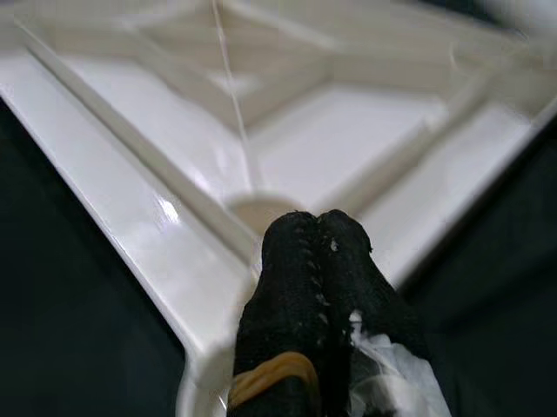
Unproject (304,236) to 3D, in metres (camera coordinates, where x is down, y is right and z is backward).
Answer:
(0.007, 0.006, -0.079)

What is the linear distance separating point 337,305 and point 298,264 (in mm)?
12

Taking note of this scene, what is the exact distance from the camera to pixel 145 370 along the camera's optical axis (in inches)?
6.67

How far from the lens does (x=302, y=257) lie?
2.79 inches

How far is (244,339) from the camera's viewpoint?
62 mm

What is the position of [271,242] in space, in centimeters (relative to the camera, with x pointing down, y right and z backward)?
(0.9, -0.2, -8.1)

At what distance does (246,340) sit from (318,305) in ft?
0.047

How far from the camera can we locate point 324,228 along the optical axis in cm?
8.1

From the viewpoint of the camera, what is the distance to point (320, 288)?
0.214 ft

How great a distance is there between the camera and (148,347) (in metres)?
0.175

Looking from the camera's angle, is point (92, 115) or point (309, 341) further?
point (92, 115)

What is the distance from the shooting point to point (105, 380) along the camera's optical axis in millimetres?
169

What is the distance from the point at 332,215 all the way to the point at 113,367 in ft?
0.489

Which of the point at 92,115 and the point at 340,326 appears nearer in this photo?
the point at 340,326

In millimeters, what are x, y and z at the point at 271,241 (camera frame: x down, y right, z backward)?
(8, -2, -81)

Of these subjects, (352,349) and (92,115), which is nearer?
(352,349)

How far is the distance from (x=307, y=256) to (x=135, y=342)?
0.145 meters

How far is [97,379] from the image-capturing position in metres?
0.169

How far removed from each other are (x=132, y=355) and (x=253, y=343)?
0.142 meters

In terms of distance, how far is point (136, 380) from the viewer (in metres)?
0.167
